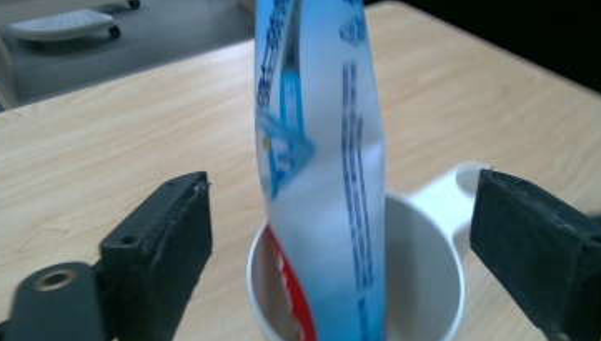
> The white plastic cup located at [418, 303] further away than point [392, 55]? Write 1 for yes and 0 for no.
0
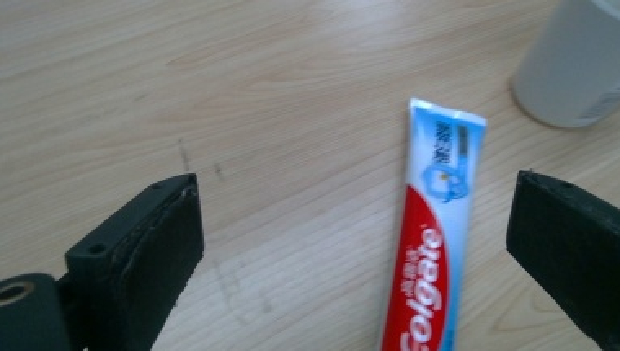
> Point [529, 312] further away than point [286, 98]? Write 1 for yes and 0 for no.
0
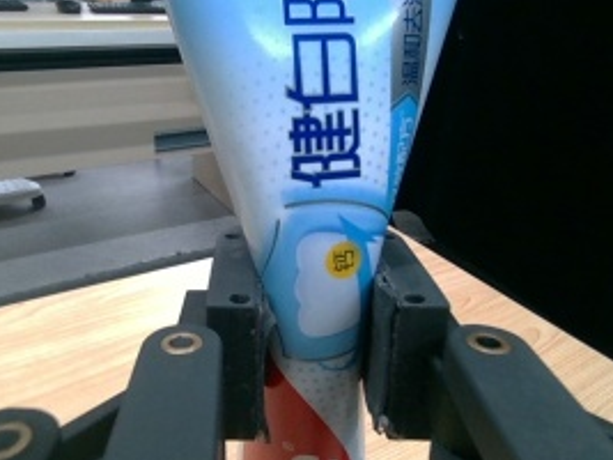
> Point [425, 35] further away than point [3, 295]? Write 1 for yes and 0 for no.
0
